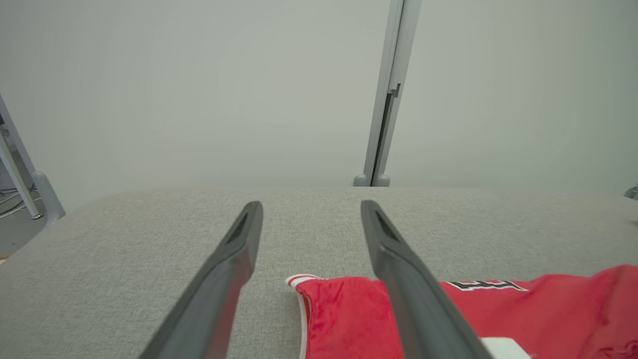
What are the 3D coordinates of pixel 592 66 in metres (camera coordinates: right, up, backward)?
(0.771, 0.320, -0.652)

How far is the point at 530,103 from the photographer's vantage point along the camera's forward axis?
0.693 metres

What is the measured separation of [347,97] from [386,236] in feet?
2.083

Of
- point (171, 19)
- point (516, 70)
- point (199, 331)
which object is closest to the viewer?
point (199, 331)

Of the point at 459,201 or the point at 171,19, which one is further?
the point at 171,19

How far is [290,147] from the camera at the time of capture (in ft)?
2.370

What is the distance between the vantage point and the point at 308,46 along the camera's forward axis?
24.01 inches

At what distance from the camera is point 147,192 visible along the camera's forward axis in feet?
1.335

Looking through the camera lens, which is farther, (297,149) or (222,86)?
(297,149)

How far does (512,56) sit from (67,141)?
4.057 feet

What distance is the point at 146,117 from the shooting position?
0.658m

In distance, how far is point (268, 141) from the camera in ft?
2.329

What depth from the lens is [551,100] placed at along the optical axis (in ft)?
2.267

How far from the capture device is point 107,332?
0.598 ft

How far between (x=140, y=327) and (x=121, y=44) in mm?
675

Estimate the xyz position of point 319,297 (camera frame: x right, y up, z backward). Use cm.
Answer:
(0.1, -8.9, -18.2)

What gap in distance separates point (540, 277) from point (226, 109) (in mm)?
698

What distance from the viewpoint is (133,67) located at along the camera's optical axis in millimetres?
603

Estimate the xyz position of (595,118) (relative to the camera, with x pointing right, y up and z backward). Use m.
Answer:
(0.864, 0.192, -0.723)

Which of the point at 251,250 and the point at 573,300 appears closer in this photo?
the point at 251,250

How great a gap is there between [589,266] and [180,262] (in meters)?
0.463

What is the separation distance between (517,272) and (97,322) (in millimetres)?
403

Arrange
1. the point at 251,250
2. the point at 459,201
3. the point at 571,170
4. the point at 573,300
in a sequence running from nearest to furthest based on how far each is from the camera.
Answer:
the point at 251,250, the point at 573,300, the point at 459,201, the point at 571,170
